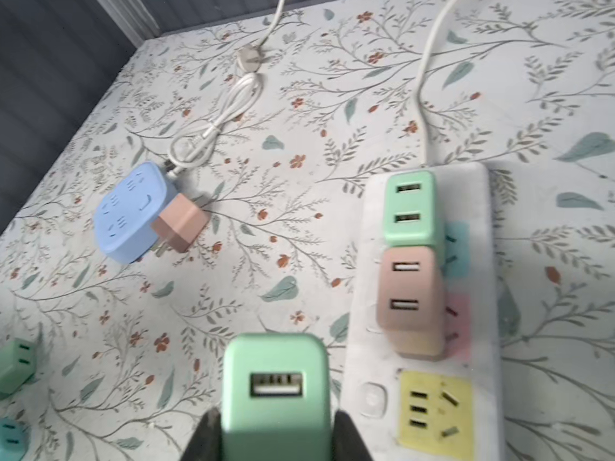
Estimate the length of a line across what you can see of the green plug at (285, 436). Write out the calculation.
Physical size: about 2.5 cm
Edges: (221, 437), (331, 436)
Size in the image = sqrt((331 - 221)^2 + (437 - 436)^2) = 110 px
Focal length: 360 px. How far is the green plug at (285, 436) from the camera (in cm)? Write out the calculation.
Depth = focal length * physical size / size in the image = 360 * 2.5 / 110 = 8.2 cm
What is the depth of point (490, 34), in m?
0.317
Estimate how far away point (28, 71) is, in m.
0.626
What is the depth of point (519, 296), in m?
0.211
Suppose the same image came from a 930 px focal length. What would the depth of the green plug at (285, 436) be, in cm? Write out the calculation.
Depth = focal length * physical size / size in the image = 930 * 2.5 / 110 = 21.1 cm
